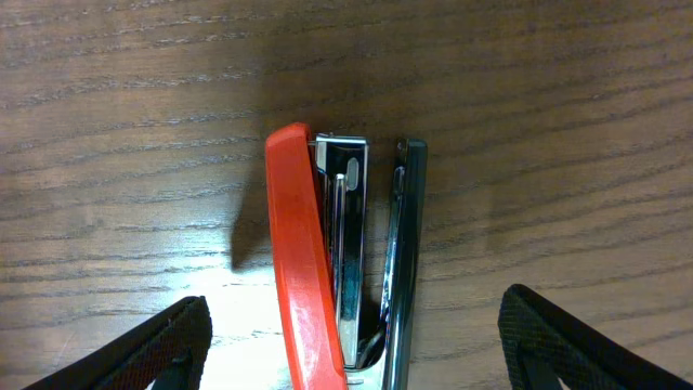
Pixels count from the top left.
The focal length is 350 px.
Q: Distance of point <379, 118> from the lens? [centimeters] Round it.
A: 10 centimetres.
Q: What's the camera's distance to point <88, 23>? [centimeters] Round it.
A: 10 centimetres.
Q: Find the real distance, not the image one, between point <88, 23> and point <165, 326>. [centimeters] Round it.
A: 8 centimetres.
